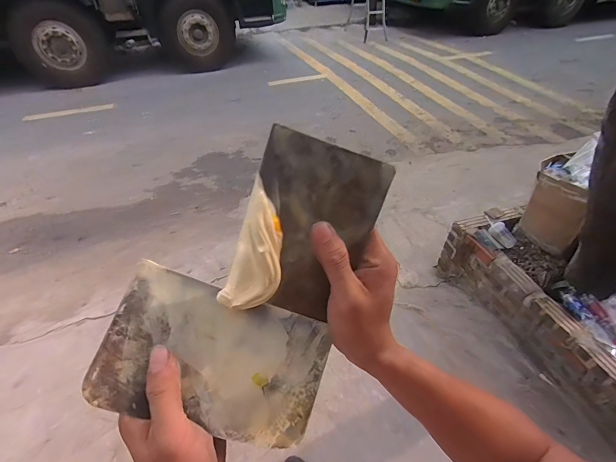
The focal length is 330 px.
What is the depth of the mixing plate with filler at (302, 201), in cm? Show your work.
Endpoints: (335, 145), (276, 306)
Physical span ≈ 13.2 cm
Span in pixels = √((335 - 276)² + (306 - 145)²) = 171 px
Distance = focal length · physical span / span in pixels = 330 · 13.2 / 171 = 25.5 cm
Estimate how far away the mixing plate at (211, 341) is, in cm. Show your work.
Endpoints: (106, 330), (314, 403)
Physical span ≈ 17.3 cm
Span in pixels = √((314 - 106)² + (403 - 330)²) = 220 px
Distance = focal length · physical span / span in pixels = 330 · 17.3 / 220 = 25.9 cm
